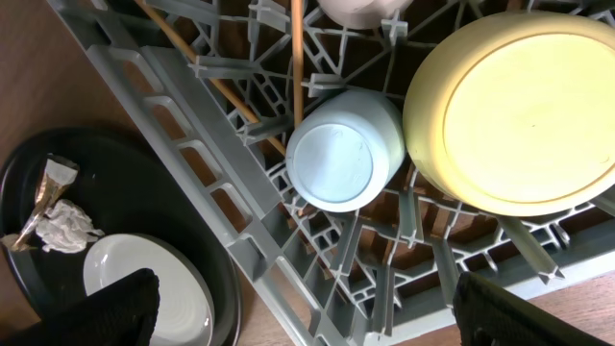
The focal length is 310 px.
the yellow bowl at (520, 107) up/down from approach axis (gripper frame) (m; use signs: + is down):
-0.037
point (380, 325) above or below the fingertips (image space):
below
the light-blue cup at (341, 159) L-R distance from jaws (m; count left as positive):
-0.019
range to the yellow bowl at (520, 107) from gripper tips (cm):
13.6
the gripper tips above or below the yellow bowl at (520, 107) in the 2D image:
below
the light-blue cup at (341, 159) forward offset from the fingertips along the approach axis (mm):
85
